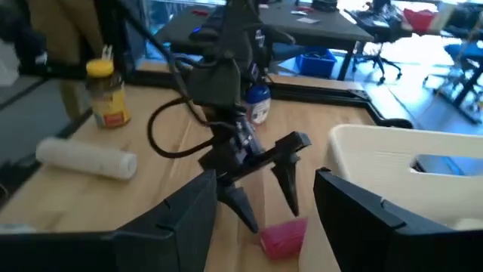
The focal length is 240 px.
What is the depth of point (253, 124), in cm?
59.6
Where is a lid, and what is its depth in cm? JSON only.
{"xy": [99, 67], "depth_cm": 48.1}
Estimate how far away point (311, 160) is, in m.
0.519
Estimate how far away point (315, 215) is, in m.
0.273
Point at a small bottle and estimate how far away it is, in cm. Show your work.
Location: (104, 84)
Opposite edges: (97, 59), (116, 127)
Size in the image = √((116 - 97)² + (127 - 59)²) = 71 px
Real size ≈ 14.4 cm
Depth = focal length · real size / size in the image = 240 · 14.4 / 71 = 48.7 cm
